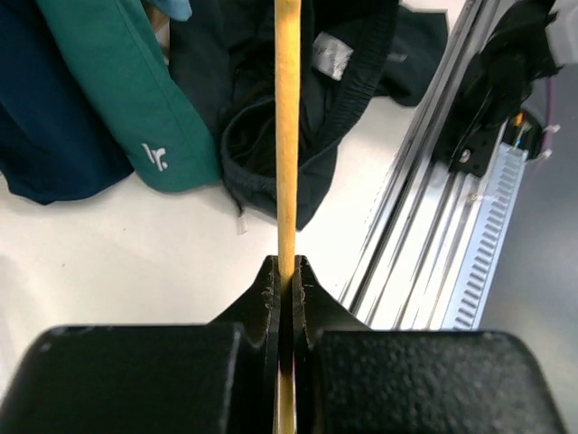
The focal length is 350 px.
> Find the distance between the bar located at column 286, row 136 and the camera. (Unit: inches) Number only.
3.7
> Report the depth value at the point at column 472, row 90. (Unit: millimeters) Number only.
439
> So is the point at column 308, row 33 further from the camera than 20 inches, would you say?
No
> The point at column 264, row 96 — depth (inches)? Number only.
15.7
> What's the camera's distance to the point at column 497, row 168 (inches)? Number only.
18.2
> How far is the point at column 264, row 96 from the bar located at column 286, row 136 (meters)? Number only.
0.328
